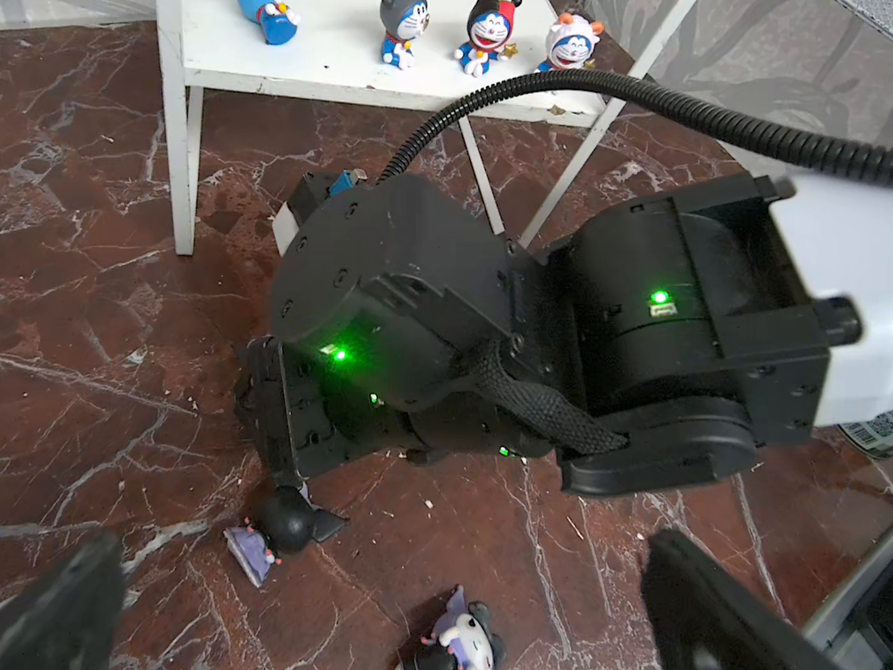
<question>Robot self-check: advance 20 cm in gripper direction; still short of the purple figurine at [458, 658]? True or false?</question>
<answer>False</answer>
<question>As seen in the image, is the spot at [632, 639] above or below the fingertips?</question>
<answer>Below</answer>
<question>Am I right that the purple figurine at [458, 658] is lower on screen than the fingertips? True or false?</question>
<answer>True</answer>
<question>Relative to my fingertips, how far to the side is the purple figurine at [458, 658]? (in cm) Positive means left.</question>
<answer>-4.2</answer>
